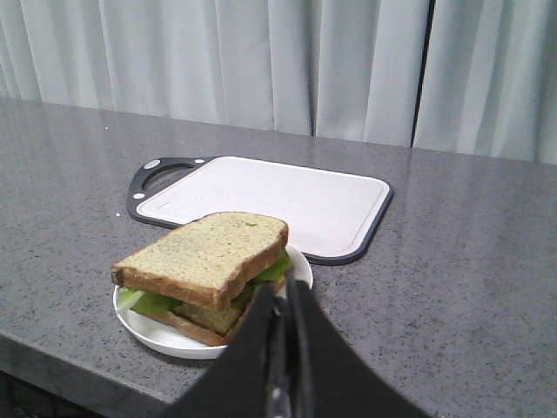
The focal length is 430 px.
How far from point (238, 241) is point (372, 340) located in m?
0.14

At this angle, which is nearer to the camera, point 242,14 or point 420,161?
point 420,161

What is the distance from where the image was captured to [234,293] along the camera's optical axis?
325mm

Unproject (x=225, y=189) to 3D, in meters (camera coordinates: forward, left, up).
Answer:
(0.625, 0.073, 0.014)

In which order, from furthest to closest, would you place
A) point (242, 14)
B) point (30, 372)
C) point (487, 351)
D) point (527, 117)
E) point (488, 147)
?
point (242, 14)
point (488, 147)
point (527, 117)
point (30, 372)
point (487, 351)

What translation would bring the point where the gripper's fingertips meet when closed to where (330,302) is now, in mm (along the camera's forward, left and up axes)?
(289, -48, -66)

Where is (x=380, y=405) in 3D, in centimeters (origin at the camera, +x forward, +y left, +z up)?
(6.3, -1.5, -3.0)

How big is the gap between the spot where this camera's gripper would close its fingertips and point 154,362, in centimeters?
26.6

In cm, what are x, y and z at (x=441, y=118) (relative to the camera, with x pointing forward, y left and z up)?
(76.8, -29.5, 14.3)

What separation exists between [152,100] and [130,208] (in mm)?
506

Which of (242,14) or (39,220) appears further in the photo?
(242,14)

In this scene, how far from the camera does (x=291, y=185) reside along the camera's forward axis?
2.081 feet

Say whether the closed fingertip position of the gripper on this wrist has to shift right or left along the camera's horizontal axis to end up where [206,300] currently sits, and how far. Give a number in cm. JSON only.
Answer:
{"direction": "left", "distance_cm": 5.3}

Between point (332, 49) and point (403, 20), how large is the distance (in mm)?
132

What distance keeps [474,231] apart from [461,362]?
0.23 m

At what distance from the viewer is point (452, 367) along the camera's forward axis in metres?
0.34

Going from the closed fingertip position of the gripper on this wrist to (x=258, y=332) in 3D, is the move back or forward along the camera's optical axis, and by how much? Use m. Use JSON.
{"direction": "back", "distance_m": 0.030}

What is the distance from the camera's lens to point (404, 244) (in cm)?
49.7

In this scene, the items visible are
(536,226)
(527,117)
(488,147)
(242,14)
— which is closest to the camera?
(536,226)

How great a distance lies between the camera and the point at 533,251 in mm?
482

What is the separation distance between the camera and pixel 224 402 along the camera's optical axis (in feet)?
0.21

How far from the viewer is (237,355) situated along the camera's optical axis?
0.260 ft

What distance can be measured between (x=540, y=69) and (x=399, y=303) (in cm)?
49.8

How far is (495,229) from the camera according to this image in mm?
527

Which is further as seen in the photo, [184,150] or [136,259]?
[184,150]

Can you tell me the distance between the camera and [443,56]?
2.347ft

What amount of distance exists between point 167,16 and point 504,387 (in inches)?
34.72
